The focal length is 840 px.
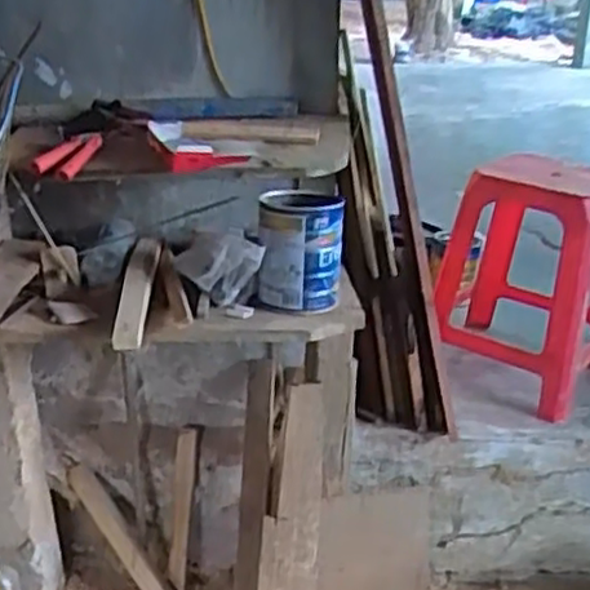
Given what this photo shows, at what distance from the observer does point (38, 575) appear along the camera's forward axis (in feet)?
5.202

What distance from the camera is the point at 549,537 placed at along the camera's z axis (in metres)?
1.736

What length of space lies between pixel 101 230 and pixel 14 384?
0.975 feet

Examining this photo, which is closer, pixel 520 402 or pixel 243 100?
pixel 243 100

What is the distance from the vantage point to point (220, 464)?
1.646 metres

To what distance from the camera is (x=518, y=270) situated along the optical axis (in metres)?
2.658

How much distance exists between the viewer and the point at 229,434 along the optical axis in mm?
1664

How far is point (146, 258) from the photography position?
1.416 metres

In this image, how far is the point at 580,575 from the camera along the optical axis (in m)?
1.761

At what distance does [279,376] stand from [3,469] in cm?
54.3

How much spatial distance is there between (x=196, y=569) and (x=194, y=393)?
387 millimetres

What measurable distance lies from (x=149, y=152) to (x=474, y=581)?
44.48 inches

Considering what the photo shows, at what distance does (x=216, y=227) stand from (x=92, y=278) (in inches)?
9.25

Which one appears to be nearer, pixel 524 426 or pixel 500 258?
pixel 524 426

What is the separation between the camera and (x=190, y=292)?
125.2cm

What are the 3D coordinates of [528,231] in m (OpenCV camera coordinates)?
(0.688, -0.183, 2.522)

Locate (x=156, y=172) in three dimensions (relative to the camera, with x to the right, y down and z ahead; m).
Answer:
(-0.201, -0.177, 1.231)

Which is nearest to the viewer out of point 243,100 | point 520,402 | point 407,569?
point 243,100

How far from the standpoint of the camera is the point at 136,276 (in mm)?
1265

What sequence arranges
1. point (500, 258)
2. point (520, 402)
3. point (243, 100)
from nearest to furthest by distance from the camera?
point (243, 100), point (520, 402), point (500, 258)

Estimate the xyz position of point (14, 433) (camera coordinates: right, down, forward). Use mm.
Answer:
(-493, 243, 1450)

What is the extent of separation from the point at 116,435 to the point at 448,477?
664 mm
